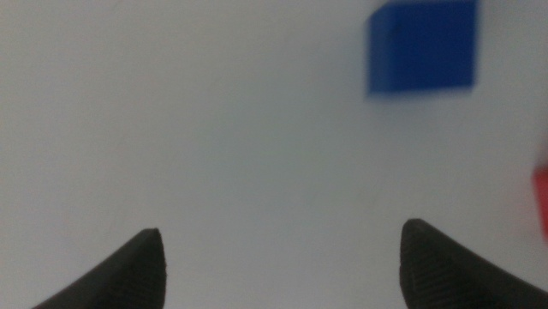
(1) Quick one: gripper-relative move to the blue cube, all three components in cm?
Solution: right 7.9 centimetres; up 5.9 centimetres; forward 12.5 centimetres
